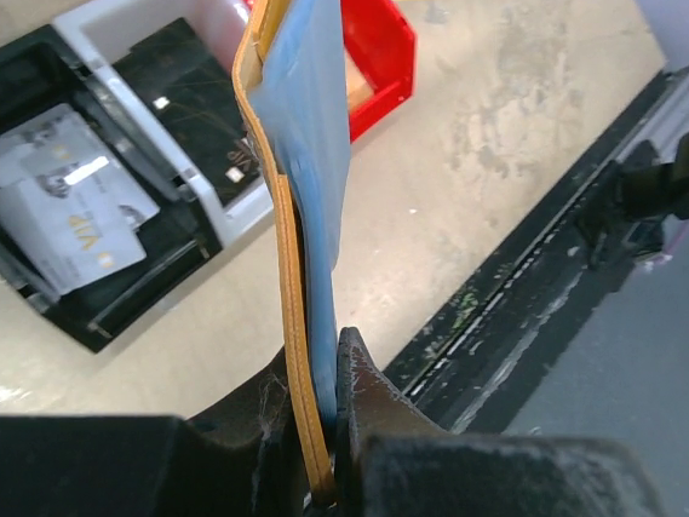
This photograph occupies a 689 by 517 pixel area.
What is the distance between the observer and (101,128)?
352 millimetres

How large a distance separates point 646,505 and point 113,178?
1.296 ft

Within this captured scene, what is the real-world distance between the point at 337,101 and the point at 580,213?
0.535 meters

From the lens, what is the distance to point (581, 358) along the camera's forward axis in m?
0.562

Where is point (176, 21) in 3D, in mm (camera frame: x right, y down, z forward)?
(-138, -195, 387)

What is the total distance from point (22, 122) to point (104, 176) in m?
0.068

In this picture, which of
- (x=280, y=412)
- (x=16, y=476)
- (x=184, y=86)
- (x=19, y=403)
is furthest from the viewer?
(x=184, y=86)

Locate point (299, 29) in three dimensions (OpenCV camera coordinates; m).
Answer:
(-0.010, -0.052, 0.108)

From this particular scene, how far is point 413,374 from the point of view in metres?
0.474

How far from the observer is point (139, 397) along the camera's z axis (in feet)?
1.219

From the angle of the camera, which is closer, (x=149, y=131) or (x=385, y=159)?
(x=149, y=131)

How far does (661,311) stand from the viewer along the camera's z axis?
0.634m

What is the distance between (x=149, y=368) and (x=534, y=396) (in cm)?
40.6

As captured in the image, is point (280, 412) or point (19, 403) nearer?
point (280, 412)

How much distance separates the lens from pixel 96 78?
30.8cm

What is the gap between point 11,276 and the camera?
27.9 centimetres

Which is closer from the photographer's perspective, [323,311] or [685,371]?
[323,311]

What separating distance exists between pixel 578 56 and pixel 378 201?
382 millimetres

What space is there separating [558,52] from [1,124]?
2.018 ft

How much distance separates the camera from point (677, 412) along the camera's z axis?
0.628 m

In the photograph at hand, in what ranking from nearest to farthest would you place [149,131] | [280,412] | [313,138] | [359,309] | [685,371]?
[280,412], [313,138], [149,131], [359,309], [685,371]

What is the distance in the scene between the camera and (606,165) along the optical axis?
0.621 m

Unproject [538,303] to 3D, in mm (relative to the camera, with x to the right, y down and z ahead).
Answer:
(227, 52, 545)
